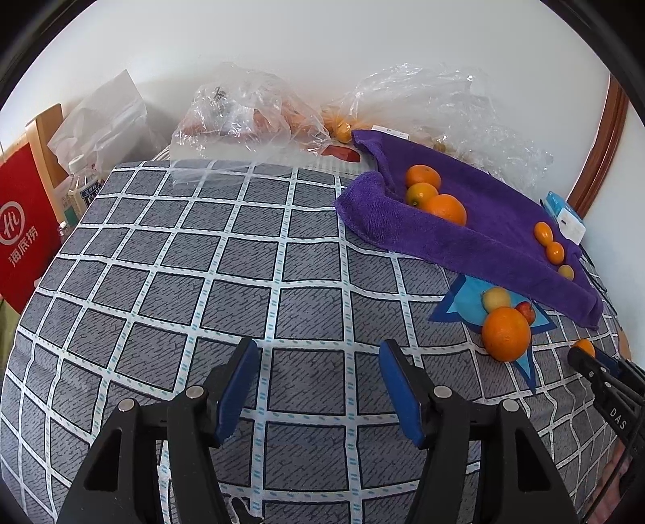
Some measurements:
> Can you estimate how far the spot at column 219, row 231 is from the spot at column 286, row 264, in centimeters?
My estimate is 5.9 centimeters.
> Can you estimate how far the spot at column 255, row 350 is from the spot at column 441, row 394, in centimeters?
My estimate is 8.1 centimeters.
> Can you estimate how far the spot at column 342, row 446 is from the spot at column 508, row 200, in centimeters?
My estimate is 40.6 centimeters.
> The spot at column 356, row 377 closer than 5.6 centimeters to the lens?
no
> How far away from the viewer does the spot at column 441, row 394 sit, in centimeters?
Roughly 7.0 centimeters.
